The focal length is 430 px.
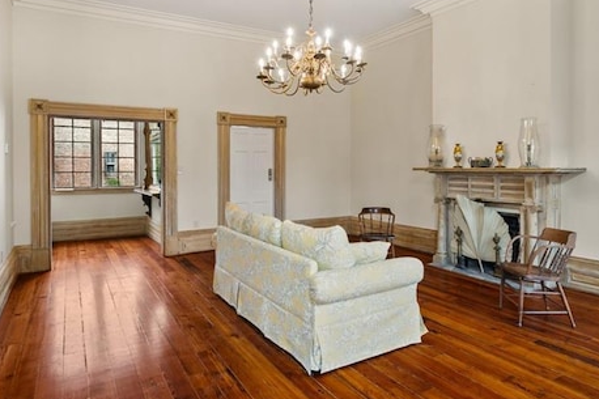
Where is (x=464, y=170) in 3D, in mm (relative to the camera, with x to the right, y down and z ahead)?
(2033, -354, 5165)

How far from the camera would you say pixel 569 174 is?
15.0ft

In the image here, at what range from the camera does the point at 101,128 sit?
871cm

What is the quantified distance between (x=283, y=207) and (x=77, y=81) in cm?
357

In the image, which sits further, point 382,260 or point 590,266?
point 590,266

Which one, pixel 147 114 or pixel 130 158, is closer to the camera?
pixel 147 114

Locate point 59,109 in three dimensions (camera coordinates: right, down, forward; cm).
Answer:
(-313, -119, 579)

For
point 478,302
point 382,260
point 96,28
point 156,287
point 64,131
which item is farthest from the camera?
point 64,131

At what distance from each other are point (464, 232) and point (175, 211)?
4.13 metres

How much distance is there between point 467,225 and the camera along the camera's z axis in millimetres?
5330

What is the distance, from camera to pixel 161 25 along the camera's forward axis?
6.35m

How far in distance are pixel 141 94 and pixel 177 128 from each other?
2.22ft

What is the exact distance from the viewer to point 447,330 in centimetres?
363

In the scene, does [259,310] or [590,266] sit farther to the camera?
[590,266]

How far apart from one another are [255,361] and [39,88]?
4.73 meters

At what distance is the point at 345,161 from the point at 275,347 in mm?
5223

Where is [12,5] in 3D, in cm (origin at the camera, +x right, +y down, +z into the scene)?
(-351, -238, 539)

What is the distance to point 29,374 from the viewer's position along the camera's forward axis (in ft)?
10.0

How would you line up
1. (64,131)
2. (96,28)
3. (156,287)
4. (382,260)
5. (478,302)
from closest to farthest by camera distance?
(382,260) → (478,302) → (156,287) → (96,28) → (64,131)

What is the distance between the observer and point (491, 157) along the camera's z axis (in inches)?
199

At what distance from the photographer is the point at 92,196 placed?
830cm

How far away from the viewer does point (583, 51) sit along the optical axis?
441 cm

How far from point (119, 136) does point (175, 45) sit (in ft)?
10.4
